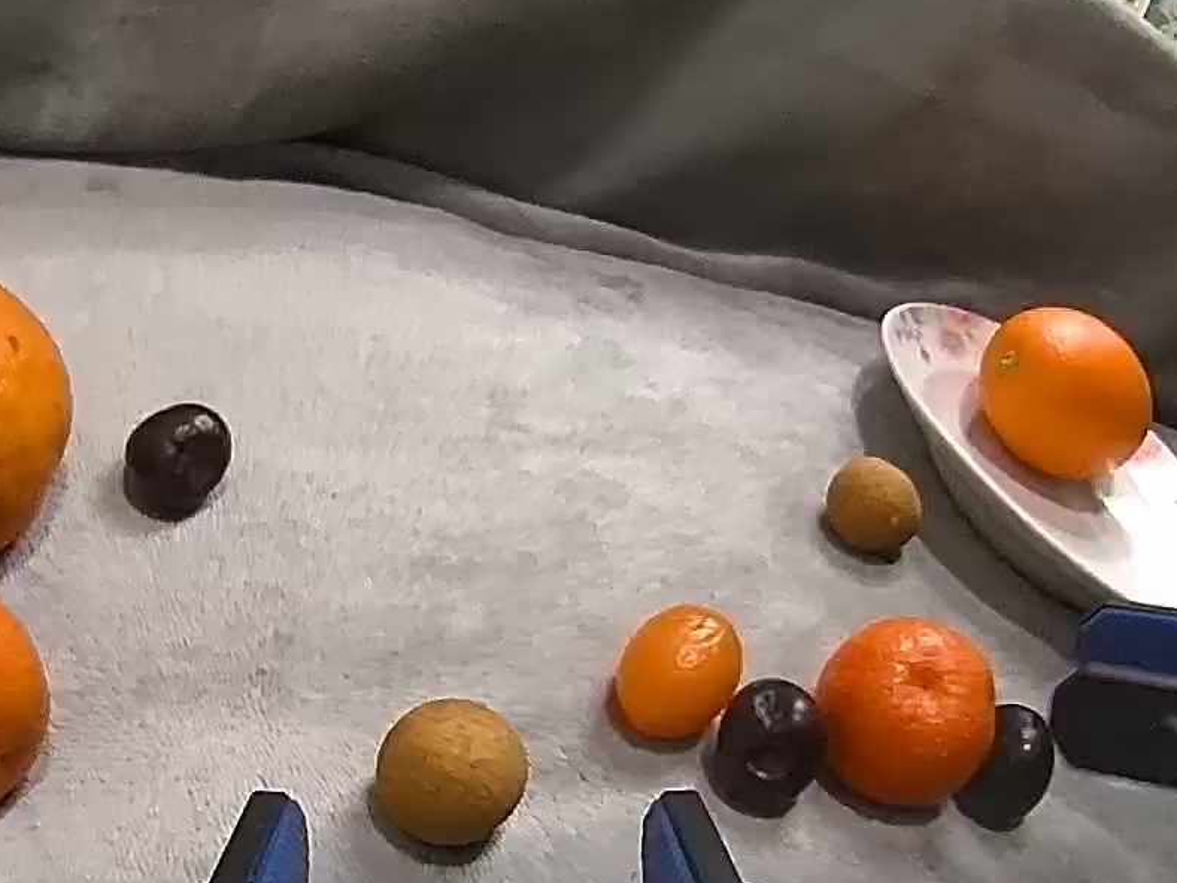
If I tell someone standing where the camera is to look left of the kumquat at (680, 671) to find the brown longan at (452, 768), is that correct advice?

yes

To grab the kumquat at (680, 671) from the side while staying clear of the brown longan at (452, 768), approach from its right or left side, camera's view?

right

